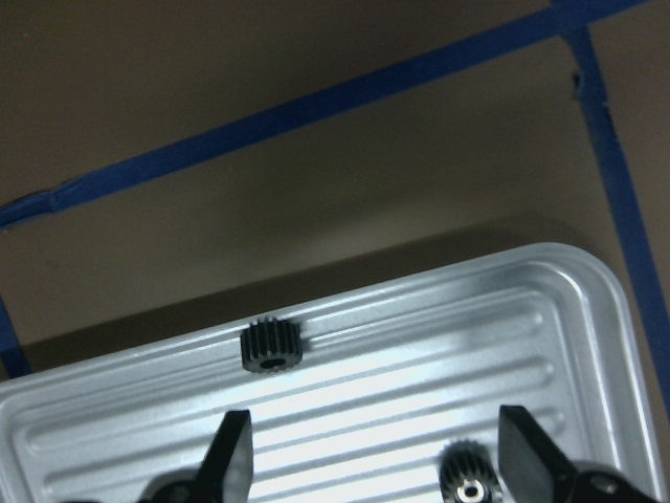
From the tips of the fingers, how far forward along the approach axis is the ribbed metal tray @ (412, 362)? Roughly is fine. 1 inch.
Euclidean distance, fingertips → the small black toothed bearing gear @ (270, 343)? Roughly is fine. 2 inches.
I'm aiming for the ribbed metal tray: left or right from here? Right.
